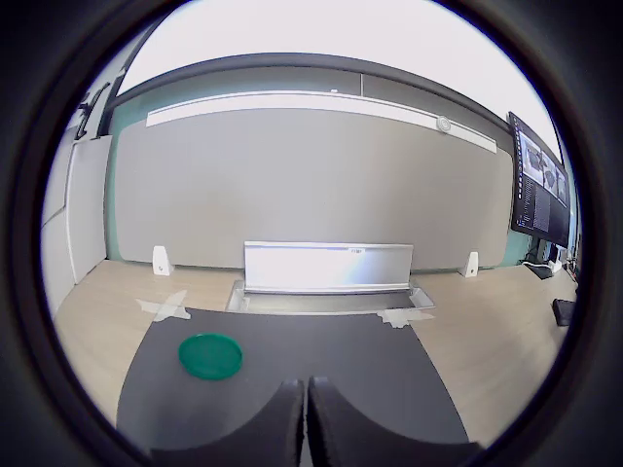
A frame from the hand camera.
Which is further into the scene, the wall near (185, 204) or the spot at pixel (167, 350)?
the wall near (185, 204)
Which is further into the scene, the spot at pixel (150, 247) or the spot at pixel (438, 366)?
the spot at pixel (150, 247)
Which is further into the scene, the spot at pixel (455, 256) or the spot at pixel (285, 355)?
the spot at pixel (455, 256)
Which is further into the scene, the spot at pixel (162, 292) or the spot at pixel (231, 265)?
the spot at pixel (231, 265)
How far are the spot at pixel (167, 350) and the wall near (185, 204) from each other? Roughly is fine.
approximately 0.28m
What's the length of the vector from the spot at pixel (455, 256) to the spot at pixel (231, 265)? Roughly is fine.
approximately 0.47m
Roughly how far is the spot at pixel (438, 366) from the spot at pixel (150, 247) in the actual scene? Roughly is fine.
approximately 0.56m
